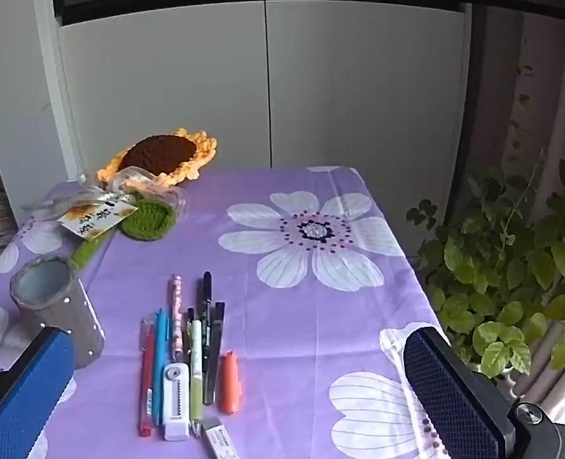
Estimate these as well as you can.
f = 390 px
Question: What's the camera depth reading for the small white eraser at x=228, y=457? No need to be exact.
Answer: 0.27m, roughly.

Question: Work out which of the spot at pixel x=285, y=452 and the spot at pixel x=274, y=198 is closer to the camera.
Answer: The spot at pixel x=285, y=452 is closer to the camera.

Question: I want to know how far the spot at pixel x=504, y=384 is from the camera. No need to be exact.
Answer: I'd say 0.81m.

Question: How far would I have to move to get from the small white eraser at x=228, y=457 to the spot at pixel x=274, y=198 in a straight line? No need to be exact.
Answer: Just about 0.43m.

Question: Estimate depth: the spot at pixel x=48, y=374. No need to be exact.
Answer: Looks like 0.09m.

Question: Pick the farther one: the spot at pixel x=204, y=11 or the spot at pixel x=378, y=229.
Answer: The spot at pixel x=204, y=11 is farther.

Question: Find the distance between the spot at pixel x=310, y=176 and the camera. No need to be exact.
Answer: It's 0.69m away.

